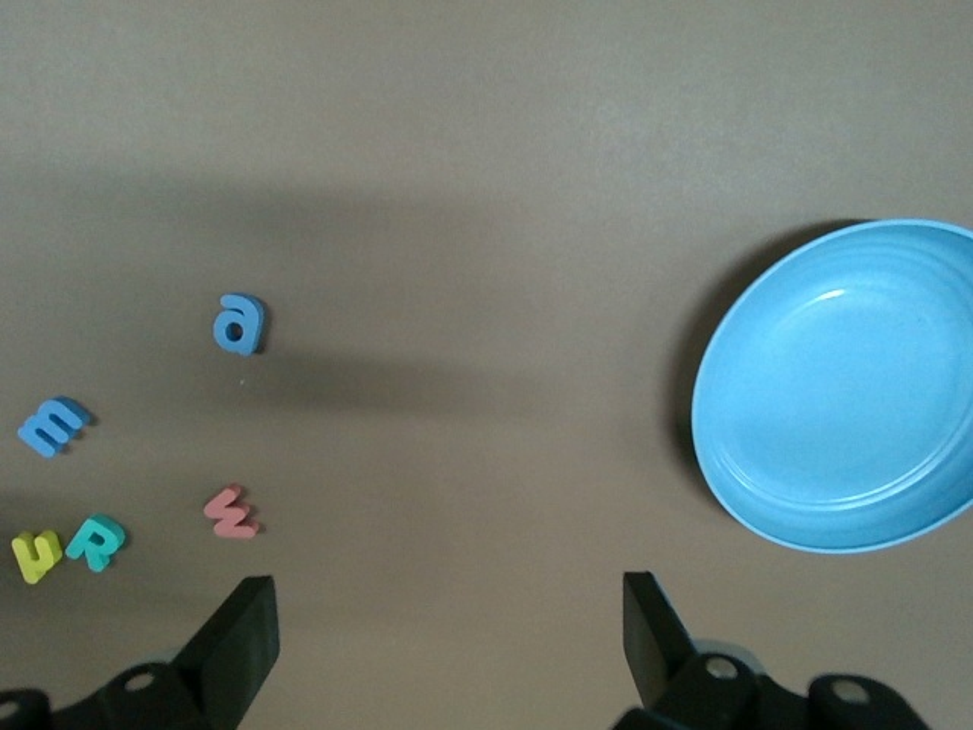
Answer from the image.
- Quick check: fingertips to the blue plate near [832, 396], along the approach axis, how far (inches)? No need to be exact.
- 7 inches
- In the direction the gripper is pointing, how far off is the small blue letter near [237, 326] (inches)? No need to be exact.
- 7 inches
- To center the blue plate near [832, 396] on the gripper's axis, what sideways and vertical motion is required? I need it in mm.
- 216 millimetres right, 21 millimetres up
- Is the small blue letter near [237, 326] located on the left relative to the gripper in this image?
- yes
